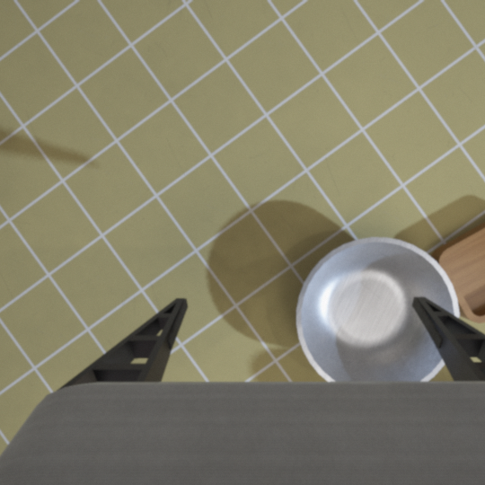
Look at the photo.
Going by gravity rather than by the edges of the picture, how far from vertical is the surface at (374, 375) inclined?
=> 36°
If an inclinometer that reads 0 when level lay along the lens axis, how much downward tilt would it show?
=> 84°
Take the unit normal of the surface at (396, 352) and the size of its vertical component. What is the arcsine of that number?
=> 48°
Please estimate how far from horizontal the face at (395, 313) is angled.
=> 0°
